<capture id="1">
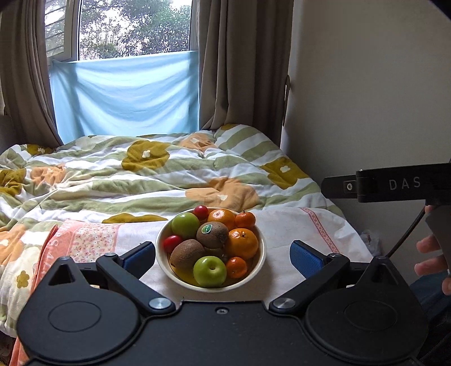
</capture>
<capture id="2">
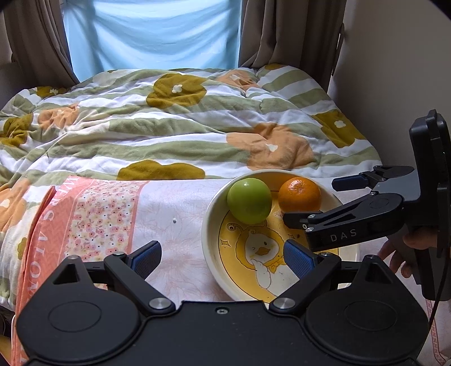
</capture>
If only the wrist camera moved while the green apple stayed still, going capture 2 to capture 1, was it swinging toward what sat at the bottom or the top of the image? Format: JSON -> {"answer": "the top"}
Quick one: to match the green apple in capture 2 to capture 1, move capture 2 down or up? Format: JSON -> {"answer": "down"}
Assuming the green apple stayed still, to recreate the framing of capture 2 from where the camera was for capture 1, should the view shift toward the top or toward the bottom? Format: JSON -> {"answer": "toward the bottom"}
